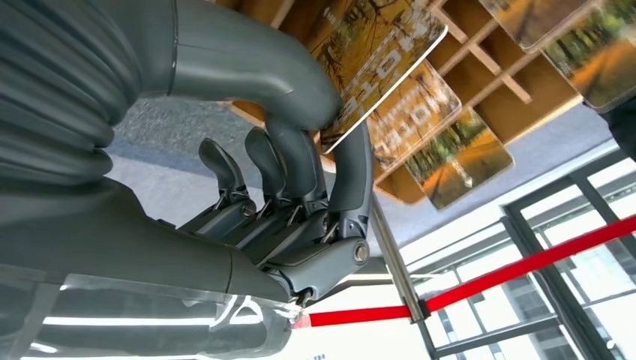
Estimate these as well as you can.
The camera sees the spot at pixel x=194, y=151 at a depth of 1.395 metres.
